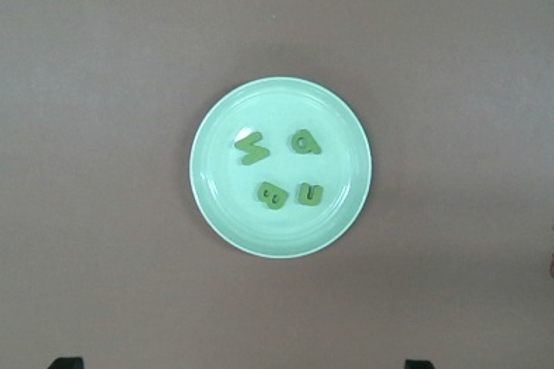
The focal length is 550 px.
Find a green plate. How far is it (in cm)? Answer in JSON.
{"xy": [281, 166], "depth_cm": 61.8}
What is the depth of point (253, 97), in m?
0.60
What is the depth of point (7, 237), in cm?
61.8
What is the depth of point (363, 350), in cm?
65.1
